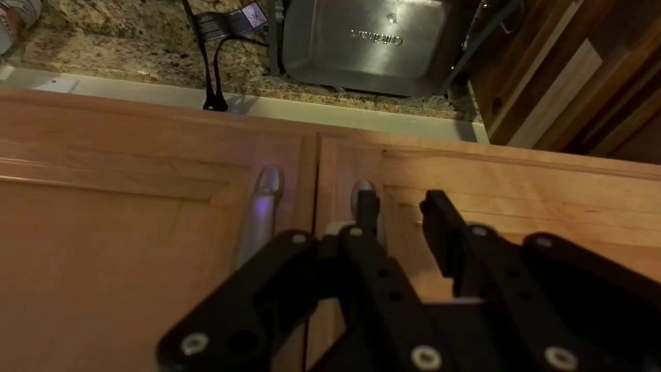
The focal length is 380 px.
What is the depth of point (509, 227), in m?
0.229
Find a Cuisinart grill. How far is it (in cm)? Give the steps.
Position in the image: (389, 47)
Edges: (269, 48), (476, 48)
Apparent size = 476 - 269 = 207 px
Actual size ~ 33.0 cm
Distance from the camera = focal length * actual size / apparent size = 380 * 33.0 / 207 = 60.6 cm
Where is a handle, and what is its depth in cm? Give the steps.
Position in the image: (255, 235)
Edges: (245, 215), (274, 222)
Apparent size = sqrt((274 - 245)**2 + (222 - 215)**2) = 30 px
Actual size ~ 1.4 cm
Distance from the camera = focal length * actual size / apparent size = 380 * 1.4 / 30 = 17.7 cm
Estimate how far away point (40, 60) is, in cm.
69.2
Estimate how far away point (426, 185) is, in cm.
23.2
